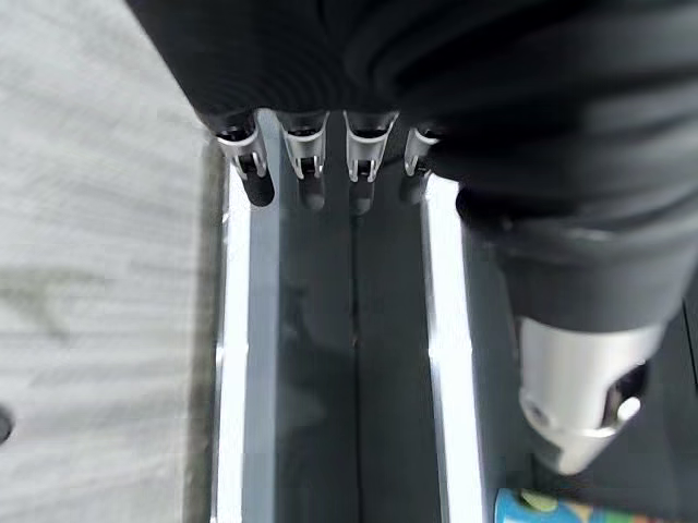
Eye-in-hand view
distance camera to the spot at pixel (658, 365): 46.8 cm
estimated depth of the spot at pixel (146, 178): 66.8 cm
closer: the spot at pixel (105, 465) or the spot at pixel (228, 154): the spot at pixel (228, 154)
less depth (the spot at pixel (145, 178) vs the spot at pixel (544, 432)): the spot at pixel (544, 432)
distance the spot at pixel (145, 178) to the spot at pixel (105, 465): 51.3 cm
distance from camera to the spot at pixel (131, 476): 60.1 cm
